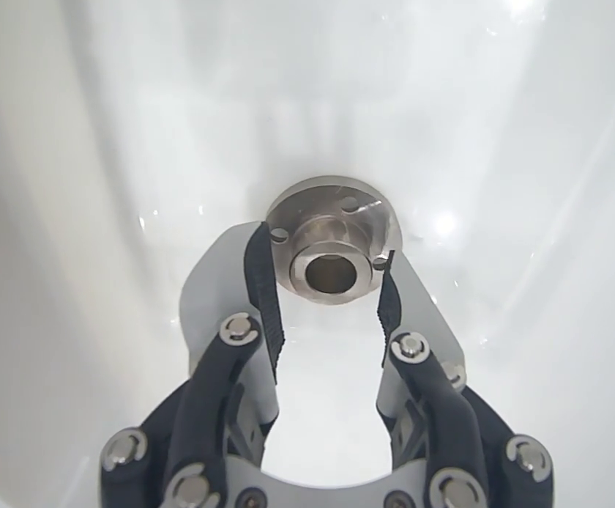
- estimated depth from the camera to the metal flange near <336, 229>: 0.129 m.
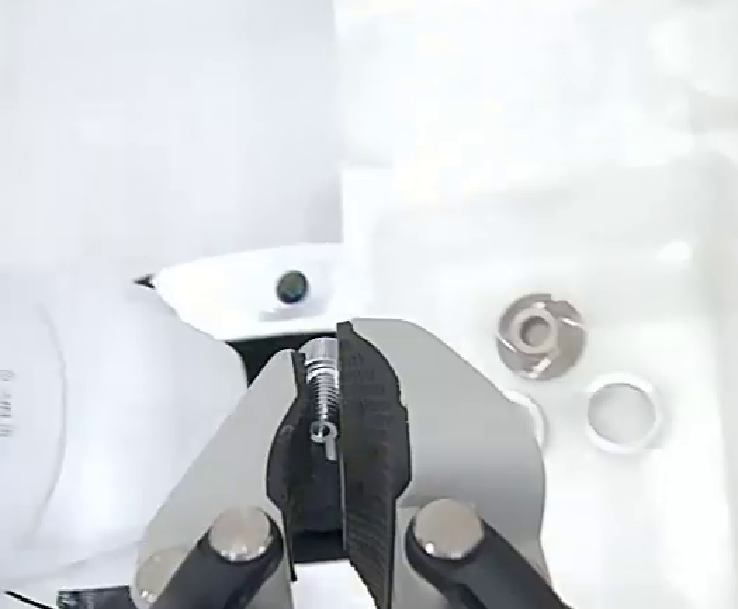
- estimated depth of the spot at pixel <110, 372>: 0.429 m.
